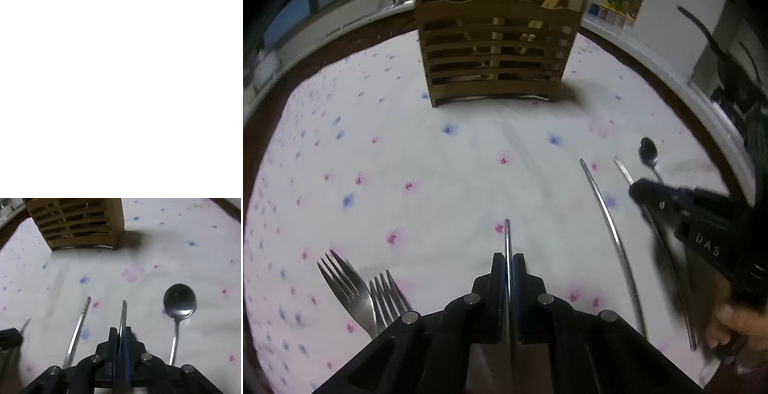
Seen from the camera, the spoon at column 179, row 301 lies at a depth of 12.2 cm.
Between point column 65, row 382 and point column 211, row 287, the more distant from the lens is point column 211, row 287.
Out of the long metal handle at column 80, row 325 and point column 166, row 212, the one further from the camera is point column 166, row 212.
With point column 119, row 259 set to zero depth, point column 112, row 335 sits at -7.7 cm.
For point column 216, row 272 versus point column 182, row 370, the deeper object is point column 216, row 272.
